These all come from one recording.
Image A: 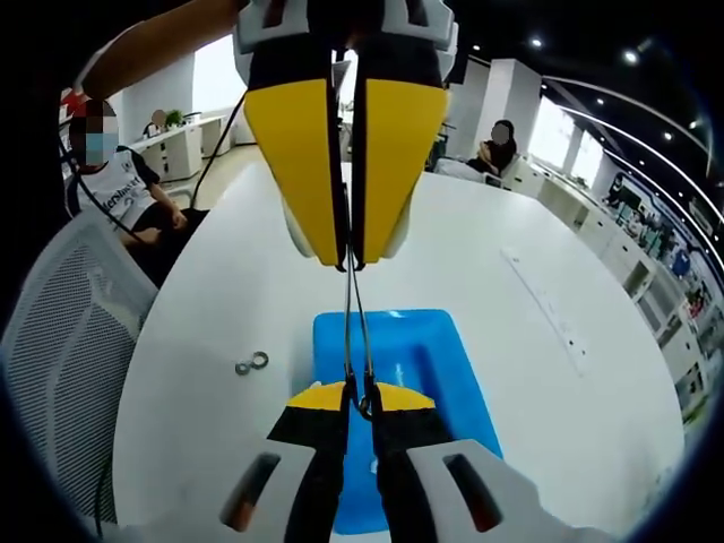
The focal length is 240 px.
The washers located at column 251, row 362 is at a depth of 19.9 centimeters.
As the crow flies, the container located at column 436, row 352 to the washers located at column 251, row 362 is 17.6 centimeters.
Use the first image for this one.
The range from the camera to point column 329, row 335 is 19.9 centimeters.
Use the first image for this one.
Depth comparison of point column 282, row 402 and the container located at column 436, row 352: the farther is the container located at column 436, row 352.
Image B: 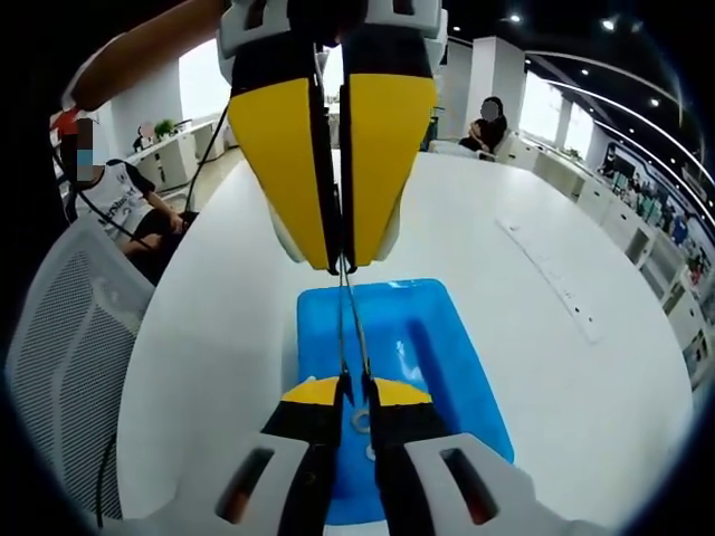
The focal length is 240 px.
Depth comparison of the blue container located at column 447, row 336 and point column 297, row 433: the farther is the blue container located at column 447, row 336.
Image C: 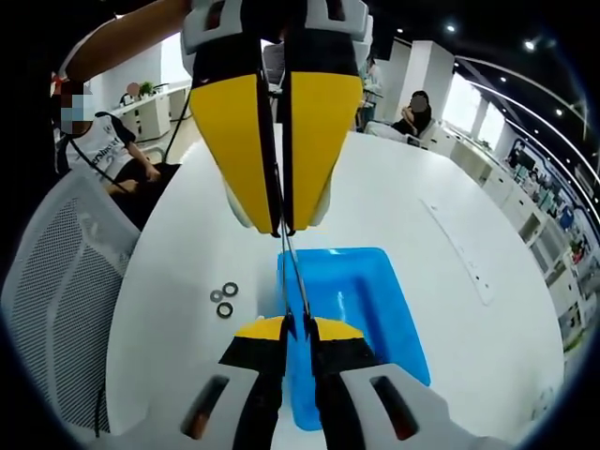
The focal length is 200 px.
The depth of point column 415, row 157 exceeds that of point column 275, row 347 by 58.0 centimeters.
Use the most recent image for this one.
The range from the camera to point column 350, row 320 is 20.2 centimeters.
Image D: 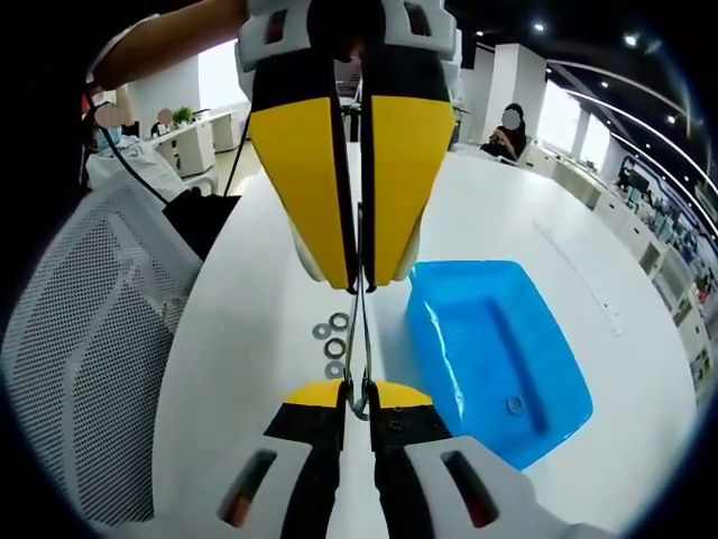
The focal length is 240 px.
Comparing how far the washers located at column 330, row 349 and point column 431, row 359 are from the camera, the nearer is point column 431, row 359.
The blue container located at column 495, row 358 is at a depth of 18.1 centimeters.
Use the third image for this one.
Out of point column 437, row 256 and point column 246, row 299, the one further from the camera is point column 437, row 256.
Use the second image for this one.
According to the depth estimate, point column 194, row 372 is 16.9 centimeters from the camera.
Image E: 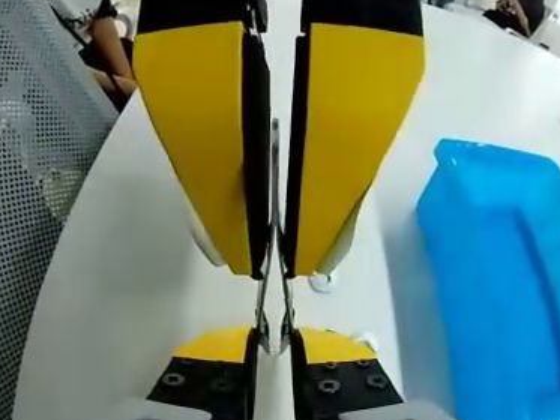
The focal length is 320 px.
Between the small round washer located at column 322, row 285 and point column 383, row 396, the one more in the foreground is point column 383, row 396.
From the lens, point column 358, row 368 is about 8.0 centimeters away.
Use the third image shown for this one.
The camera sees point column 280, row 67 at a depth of 62.4 centimeters.
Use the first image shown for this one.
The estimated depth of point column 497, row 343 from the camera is 25.5 centimeters.
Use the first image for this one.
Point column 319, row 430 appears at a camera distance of 6.7 centimeters.
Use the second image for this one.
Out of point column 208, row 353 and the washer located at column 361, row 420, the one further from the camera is point column 208, row 353.
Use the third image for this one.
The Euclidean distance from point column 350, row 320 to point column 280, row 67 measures 90.1 centimeters.
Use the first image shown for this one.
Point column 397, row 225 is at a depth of 5.7 centimeters.
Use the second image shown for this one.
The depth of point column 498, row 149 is 181.1 centimeters.
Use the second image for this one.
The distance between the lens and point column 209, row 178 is 259.2 centimeters.
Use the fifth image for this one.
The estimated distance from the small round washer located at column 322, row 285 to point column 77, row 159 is 20.5 centimeters.
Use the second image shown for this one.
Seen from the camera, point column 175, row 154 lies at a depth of 219.4 centimeters.
